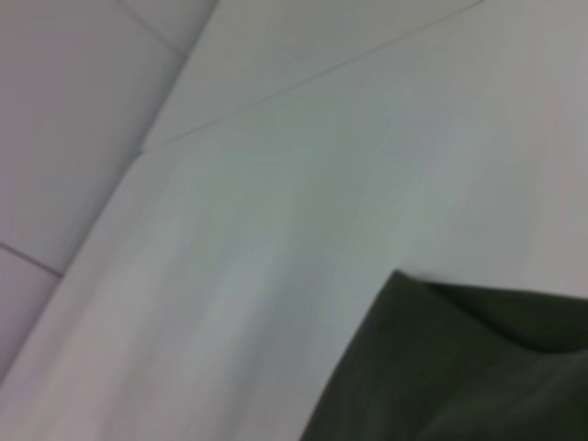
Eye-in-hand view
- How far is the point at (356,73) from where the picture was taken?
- Its depth is about 45.7 centimeters.
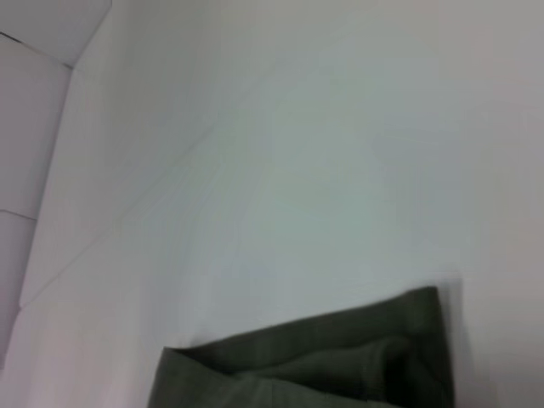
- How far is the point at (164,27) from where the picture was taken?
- Its depth is about 74.0 centimeters.
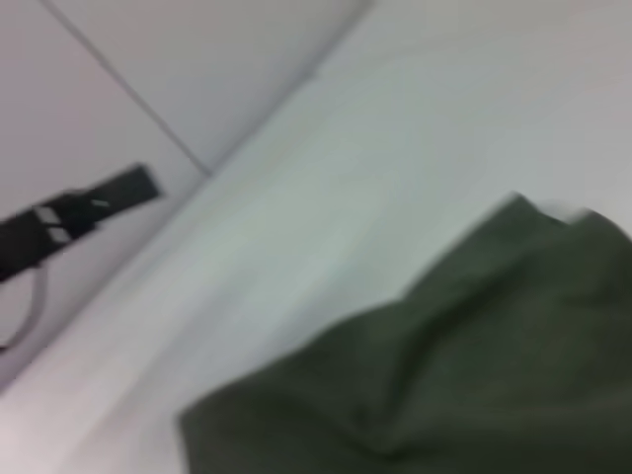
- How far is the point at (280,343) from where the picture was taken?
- Its depth is about 42.2 centimeters.
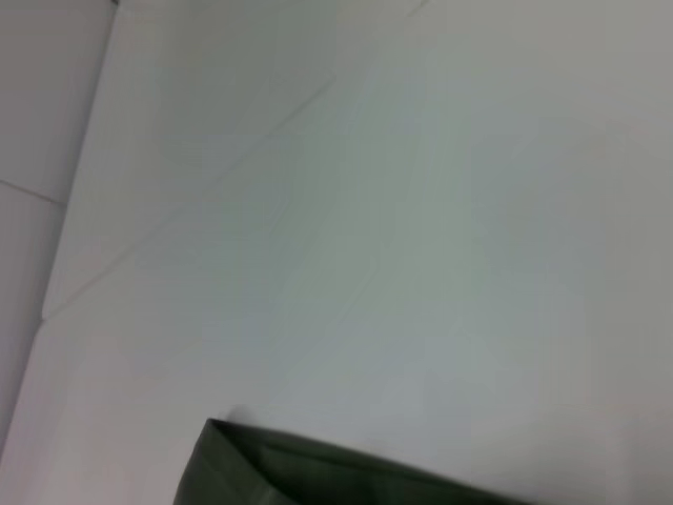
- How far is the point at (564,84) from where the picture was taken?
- Its depth is about 27.0 centimeters.
